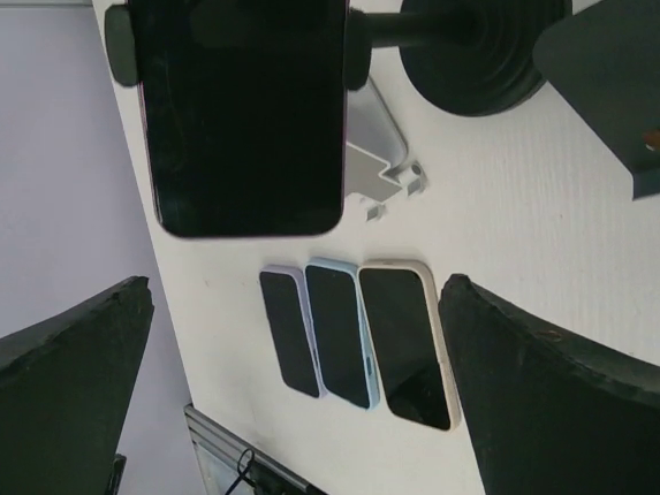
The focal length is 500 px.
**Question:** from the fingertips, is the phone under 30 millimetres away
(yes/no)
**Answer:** No.

